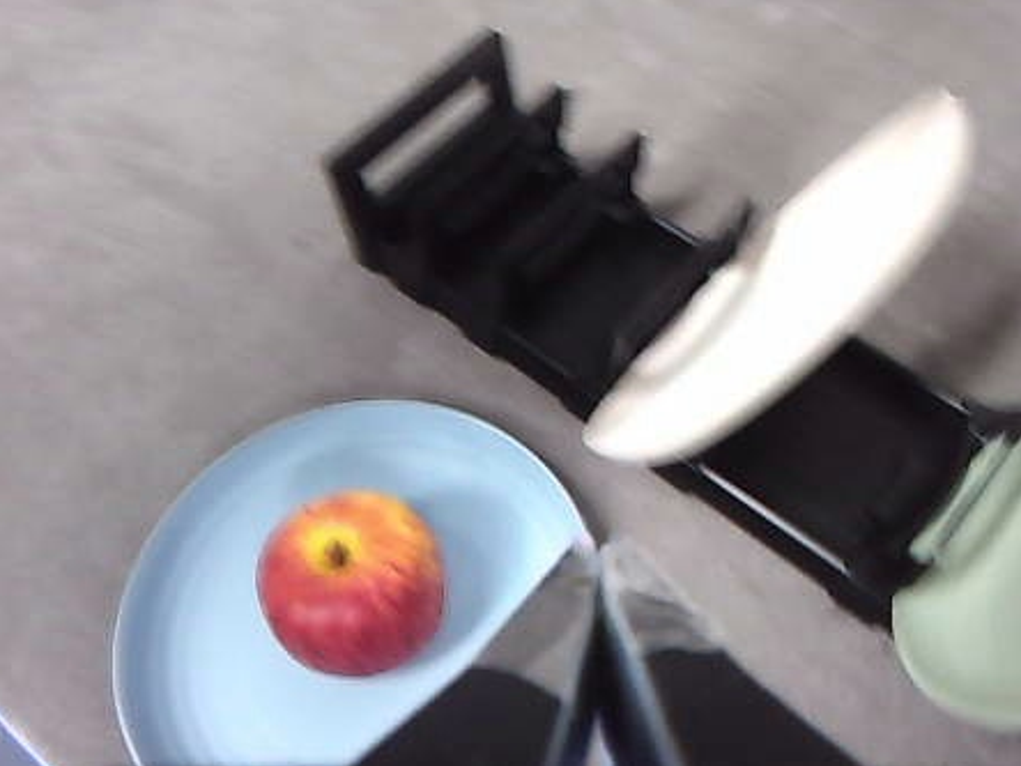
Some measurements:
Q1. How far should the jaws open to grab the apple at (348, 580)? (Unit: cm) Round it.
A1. Roughly 7 centimeters

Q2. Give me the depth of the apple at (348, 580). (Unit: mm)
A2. Roughly 391 millimeters

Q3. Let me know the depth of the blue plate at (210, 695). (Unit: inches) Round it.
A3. Roughly 17 inches

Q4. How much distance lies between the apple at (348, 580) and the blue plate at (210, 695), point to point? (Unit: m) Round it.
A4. Roughly 0.10 meters

